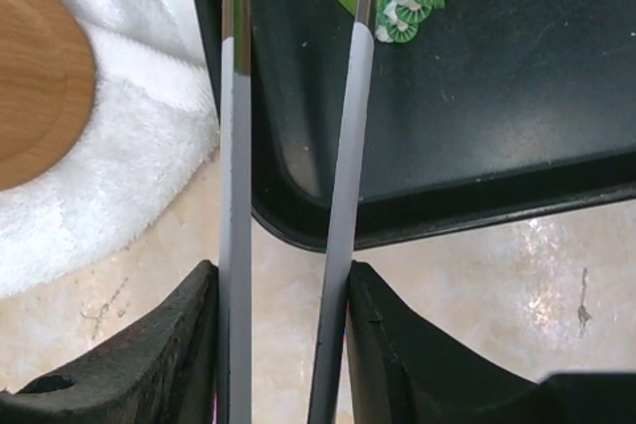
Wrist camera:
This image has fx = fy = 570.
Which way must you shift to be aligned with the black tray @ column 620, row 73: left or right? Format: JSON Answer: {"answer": "right"}
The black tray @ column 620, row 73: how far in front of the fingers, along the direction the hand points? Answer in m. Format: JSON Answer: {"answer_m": 0.091}
